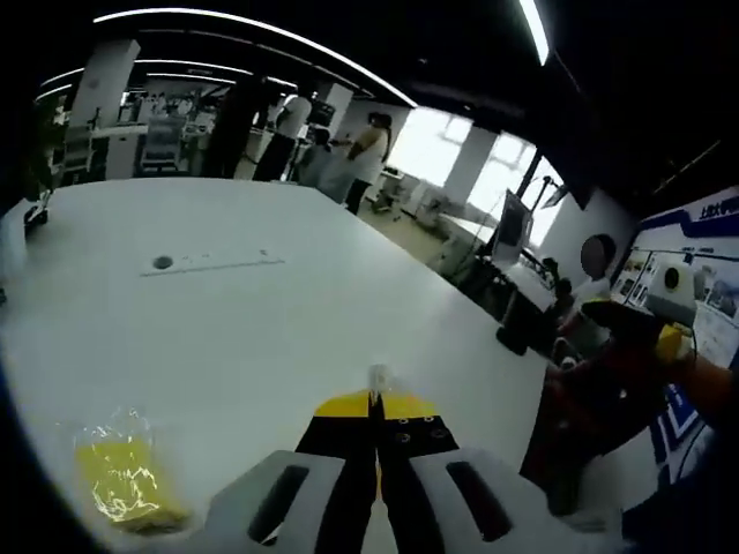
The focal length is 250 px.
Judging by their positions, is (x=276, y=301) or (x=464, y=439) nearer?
(x=464, y=439)

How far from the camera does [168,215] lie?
42.7 cm

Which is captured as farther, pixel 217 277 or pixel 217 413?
pixel 217 277

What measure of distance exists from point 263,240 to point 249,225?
0.264ft

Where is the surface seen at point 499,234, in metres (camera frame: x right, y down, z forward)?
(0.411, -0.139, 0.721)

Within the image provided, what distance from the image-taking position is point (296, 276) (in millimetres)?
453

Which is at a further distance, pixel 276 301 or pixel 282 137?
pixel 282 137

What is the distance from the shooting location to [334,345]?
13.66 inches

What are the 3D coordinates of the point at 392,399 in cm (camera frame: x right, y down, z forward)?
(0.7, 4.9, 9.0)

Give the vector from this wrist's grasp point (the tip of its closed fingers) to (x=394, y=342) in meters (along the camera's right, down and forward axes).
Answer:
(0.037, 0.060, 0.281)

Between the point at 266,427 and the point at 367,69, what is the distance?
5087 millimetres

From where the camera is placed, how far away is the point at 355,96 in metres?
5.459

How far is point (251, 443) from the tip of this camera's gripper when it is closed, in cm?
17.3

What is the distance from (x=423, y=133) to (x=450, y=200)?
1.761m

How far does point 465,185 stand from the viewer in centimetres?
437.8

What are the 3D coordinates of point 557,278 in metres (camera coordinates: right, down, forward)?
(1.341, 0.010, 1.428)

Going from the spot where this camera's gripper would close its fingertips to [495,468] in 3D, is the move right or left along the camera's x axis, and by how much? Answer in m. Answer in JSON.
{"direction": "right", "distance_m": 0.035}

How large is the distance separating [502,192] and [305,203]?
14.169 feet

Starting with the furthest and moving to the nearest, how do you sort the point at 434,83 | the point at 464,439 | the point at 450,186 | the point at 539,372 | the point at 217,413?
the point at 450,186 → the point at 434,83 → the point at 539,372 → the point at 464,439 → the point at 217,413

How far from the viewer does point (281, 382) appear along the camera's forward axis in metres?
0.257

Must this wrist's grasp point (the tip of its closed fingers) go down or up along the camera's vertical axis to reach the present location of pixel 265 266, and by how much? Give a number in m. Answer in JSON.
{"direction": "up", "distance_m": 0.072}

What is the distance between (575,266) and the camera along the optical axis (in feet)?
10.519

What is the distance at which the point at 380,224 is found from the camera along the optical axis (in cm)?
405.5

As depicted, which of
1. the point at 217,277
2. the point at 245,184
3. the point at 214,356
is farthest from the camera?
the point at 245,184

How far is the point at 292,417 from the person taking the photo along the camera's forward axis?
225mm

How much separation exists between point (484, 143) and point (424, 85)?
167.7 cm

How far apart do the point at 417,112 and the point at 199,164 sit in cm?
477.4
